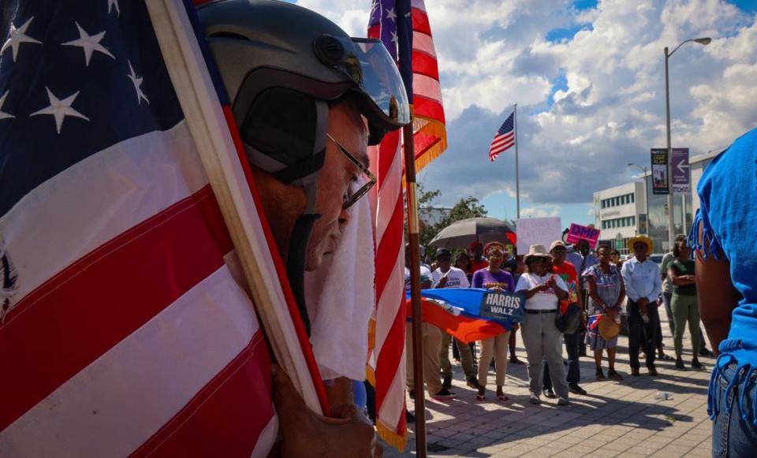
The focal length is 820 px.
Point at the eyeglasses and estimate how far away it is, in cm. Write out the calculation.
Pixel: (363, 170)
Edges: (330, 134), (359, 199)
Span in pixels = √((359 − 330)² + (199 − 134)²) = 71 px
Real span ≈ 10.1 cm
Distance = focal length × real span / span in pixels = 820 × 10.1 / 71 = 116.6 cm
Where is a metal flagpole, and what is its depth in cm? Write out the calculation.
Pixel: (414, 283)
Edges: (412, 108), (421, 456)
Span in pixels = √((421 − 412)² + (456 − 108)²) = 348 px
Real span ≈ 90.6 cm
Distance = focal length × real span / span in pixels = 820 × 90.6 / 348 = 213.5 cm
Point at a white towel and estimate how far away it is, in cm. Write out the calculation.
Pixel: (344, 299)
Edges: (333, 377), (359, 200)
Span in pixels = √((359 − 333)² + (377 − 200)²) = 179 px
Real span ≈ 26.1 cm
Distance = focal length × real span / span in pixels = 820 × 26.1 / 179 = 119.6 cm
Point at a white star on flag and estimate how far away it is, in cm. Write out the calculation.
Pixel: (60, 109)
Edges: (30, 114), (88, 118)
Span in pixels = √((88 − 30)² + (118 − 114)²) = 58 px
Real span ≈ 6.1 cm
Distance = focal length × real span / span in pixels = 820 × 6.1 / 58 = 86.2 cm
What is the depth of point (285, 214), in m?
1.07
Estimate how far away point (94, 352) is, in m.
0.84
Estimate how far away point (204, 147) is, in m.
0.94
